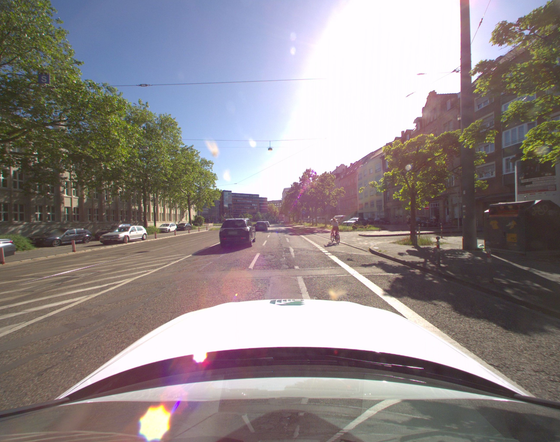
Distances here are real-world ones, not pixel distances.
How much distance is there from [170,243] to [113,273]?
32.3 ft

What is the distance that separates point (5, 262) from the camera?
971 centimetres

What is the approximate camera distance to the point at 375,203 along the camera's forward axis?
163 feet

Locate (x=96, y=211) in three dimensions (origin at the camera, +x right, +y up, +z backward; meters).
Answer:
(-29.28, 1.57, -34.22)

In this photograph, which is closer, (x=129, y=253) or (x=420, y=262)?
(x=420, y=262)

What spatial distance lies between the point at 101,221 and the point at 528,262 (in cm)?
4567

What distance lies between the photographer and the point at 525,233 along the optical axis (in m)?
6.60

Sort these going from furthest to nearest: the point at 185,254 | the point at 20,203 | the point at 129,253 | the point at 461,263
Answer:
the point at 20,203 > the point at 129,253 > the point at 185,254 > the point at 461,263

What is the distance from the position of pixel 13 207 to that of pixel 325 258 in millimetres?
33843

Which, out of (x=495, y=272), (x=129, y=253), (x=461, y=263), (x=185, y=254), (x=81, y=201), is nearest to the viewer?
(x=495, y=272)

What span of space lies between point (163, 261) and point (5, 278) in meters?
4.24

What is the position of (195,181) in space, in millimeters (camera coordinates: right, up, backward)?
(-14228, 6684, -35662)

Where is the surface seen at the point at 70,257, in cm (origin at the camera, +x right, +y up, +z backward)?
(-1026, -179, -1054)

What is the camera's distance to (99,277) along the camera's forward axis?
6405mm

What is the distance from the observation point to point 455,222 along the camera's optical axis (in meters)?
27.9

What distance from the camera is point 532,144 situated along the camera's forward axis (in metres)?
6.85

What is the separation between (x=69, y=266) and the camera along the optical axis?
26.9 feet

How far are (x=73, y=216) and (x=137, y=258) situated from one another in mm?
30253

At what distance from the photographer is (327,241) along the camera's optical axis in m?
14.8

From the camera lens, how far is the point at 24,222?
79.1 feet

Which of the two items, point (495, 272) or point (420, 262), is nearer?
point (495, 272)

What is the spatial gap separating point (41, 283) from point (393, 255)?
11195 mm
